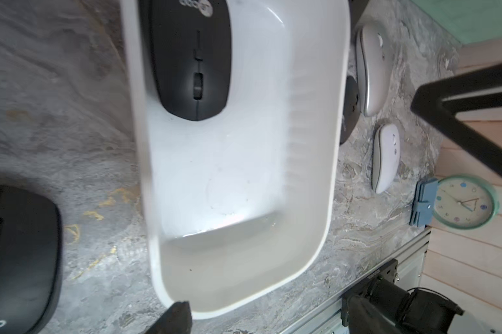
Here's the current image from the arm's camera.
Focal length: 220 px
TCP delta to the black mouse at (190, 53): Left 5.2cm, up 9.6cm, forward 10.3cm.
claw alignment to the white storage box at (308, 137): Right 4.0cm, up 2.8cm.
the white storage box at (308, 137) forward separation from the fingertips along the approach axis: 15.6cm.
